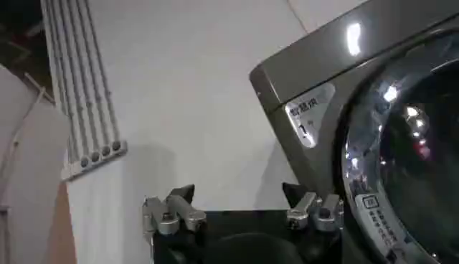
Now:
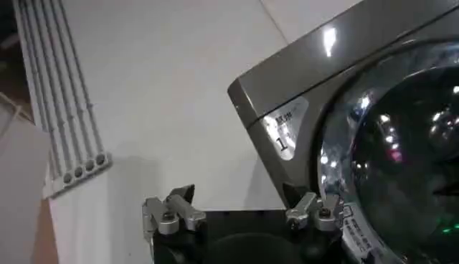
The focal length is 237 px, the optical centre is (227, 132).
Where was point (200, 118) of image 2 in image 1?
[216, 108]
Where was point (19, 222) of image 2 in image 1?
[40, 200]
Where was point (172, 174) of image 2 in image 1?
[185, 163]
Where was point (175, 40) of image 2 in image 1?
[194, 30]
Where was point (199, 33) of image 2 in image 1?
[218, 24]
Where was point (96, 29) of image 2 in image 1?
[117, 17]
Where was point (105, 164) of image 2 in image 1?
[120, 151]
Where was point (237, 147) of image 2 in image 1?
[252, 139]
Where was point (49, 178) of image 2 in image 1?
[67, 161]
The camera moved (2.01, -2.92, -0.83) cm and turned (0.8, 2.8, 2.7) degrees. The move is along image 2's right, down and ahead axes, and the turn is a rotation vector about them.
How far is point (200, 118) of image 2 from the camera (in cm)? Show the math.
Same point in image 1: (216, 108)
Lens distortion: small
Corrected for the turn = (216, 108) rotated by (-0.8, -2.8, -2.7) degrees = (203, 112)
Disparity in y = 112 − 118 = -6 px, too small to triangulate
Estimated depth ≈ 145.5 cm
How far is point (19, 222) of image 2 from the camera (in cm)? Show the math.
Same point in image 1: (40, 200)
Lens distortion: small
Corrected for the turn = (40, 200) rotated by (-0.8, -2.8, -2.7) degrees = (23, 216)
Disparity in y = 216 − 222 = -6 px, too small to triangulate
Estimated depth ≈ 97.5 cm
